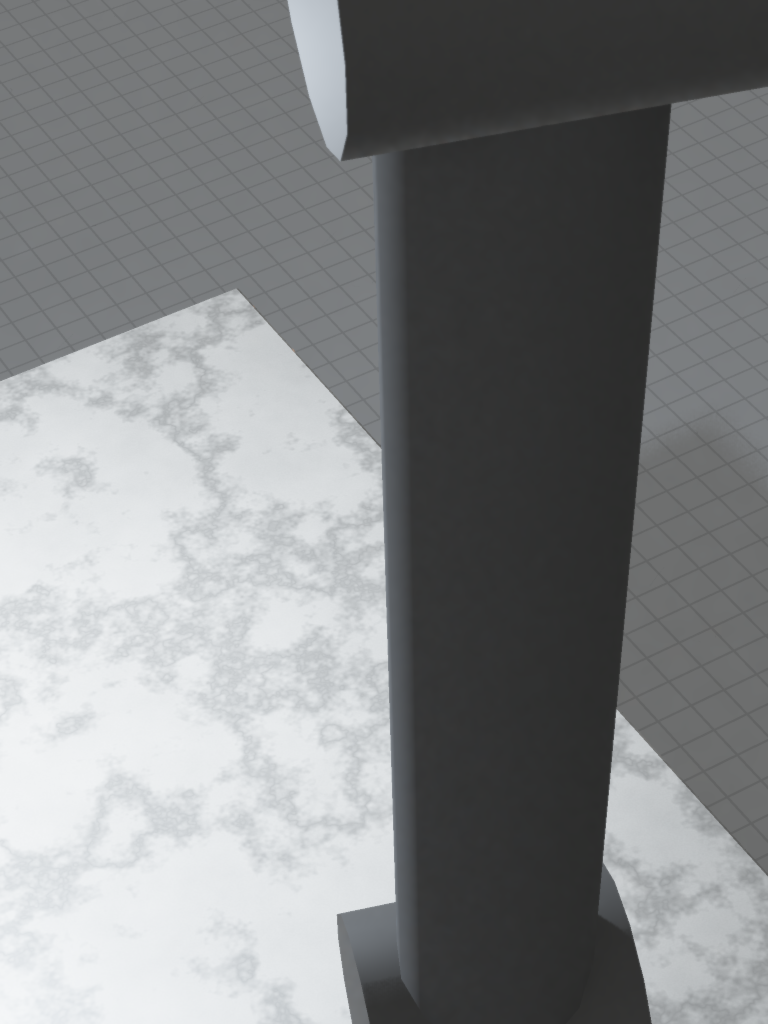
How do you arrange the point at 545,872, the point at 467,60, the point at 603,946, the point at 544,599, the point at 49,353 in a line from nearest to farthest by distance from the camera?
the point at 467,60, the point at 544,599, the point at 545,872, the point at 603,946, the point at 49,353

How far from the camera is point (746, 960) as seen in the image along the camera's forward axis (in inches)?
45.97

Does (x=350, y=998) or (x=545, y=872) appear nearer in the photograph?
(x=545, y=872)

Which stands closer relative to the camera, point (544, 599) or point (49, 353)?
point (544, 599)

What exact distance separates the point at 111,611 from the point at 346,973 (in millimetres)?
391

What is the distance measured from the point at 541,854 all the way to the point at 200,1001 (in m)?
0.379

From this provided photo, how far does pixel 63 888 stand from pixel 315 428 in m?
0.319

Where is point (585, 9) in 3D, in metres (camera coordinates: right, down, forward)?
(0.039, -0.098, 0.541)

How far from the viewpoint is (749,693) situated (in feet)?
7.867

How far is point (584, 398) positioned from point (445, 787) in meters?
0.182

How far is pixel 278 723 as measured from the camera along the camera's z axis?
1.285 metres

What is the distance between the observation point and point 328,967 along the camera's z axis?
1178mm

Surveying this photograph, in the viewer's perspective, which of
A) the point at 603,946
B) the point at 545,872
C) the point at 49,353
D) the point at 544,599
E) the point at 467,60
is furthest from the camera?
the point at 49,353

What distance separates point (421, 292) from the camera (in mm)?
632

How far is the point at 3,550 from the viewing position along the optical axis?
4.538 feet

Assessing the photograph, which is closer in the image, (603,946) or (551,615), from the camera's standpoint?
(551,615)

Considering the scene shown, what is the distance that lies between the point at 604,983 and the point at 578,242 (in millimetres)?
394

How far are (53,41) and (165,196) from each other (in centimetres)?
35.0

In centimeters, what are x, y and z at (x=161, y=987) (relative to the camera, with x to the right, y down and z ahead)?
(-9.4, 20.1, 117.6)

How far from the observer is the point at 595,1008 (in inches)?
36.86

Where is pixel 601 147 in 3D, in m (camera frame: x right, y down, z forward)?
(0.046, -0.077, 0.587)

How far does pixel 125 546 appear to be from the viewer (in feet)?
4.528

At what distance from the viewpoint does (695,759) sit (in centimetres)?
234.6
